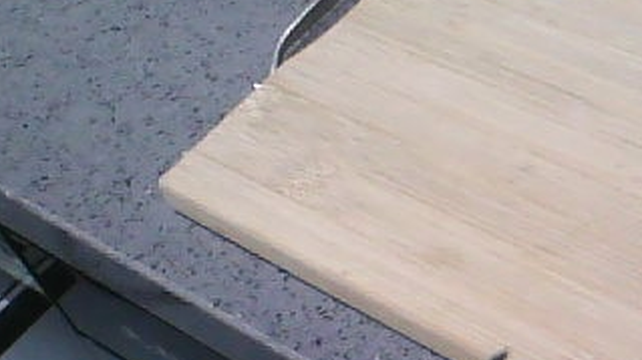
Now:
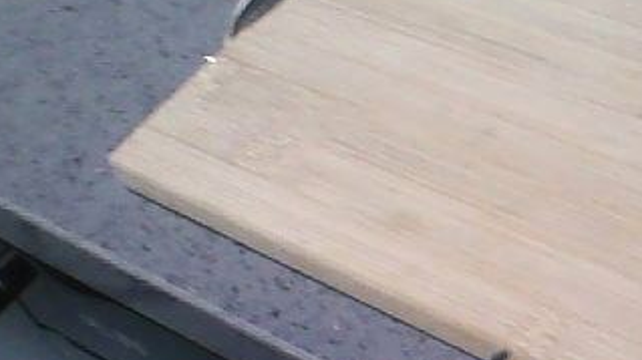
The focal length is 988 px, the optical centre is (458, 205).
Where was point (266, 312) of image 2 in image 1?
[309, 340]
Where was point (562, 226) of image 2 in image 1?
[598, 268]
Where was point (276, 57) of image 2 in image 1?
[320, 88]
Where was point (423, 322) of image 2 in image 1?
[460, 359]
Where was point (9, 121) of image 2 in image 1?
[58, 143]
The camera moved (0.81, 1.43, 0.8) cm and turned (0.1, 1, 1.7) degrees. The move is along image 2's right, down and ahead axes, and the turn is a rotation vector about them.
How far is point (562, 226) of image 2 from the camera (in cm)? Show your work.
In image 1: (598, 268)
Lens distortion: small
Without the rotation = (598, 268) rotated by (-0.1, -1, -1.7) degrees = (582, 266)
Parallax in y = 266 - 226 = 40 px
Pixels from centre = 266 - 205 = 61 px
Depth = (focal length × move down - pixels from centre × move ahead) / parallax = (988 × 1.43 - 61 × 0.8) / 40 = (1412.84 - 48.8) / 40 = 1364.04 / 40 = 34.1 cm
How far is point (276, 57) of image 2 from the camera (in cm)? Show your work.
In image 1: (320, 88)
Lens distortion: small
Without the rotation = (320, 88) rotated by (-0.1, -1, -1.7) degrees = (299, 94)
Parallax in y = 94 - 57 = 37 px
Pixels from centre = 94 - 205 = -111 px
Depth = (focal length × move down - pixels from centre × move ahead) / parallax = (988 × 1.43 - (-111) × 0.8) / 37 = (1412.84 - (-88.8)) / 37 = 1501.64 / 37 = 40.6 cm
